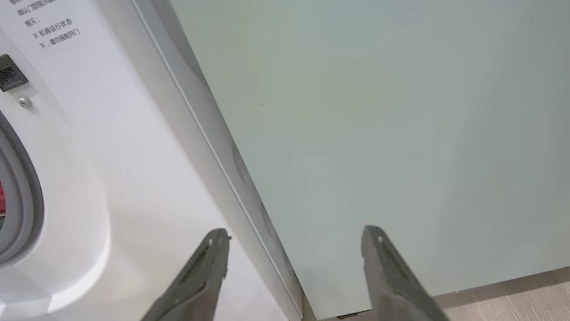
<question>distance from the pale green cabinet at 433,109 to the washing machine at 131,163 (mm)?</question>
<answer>242 millimeters.</answer>
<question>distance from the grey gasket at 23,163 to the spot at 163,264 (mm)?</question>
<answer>159 millimeters.</answer>
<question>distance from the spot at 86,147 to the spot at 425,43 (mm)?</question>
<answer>259 millimeters.</answer>
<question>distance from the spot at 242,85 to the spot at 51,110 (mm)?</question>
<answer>150 millimeters.</answer>
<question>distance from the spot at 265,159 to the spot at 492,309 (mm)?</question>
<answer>434 millimeters.</answer>
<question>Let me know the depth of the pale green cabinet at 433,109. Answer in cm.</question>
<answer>25.7 centimeters.</answer>
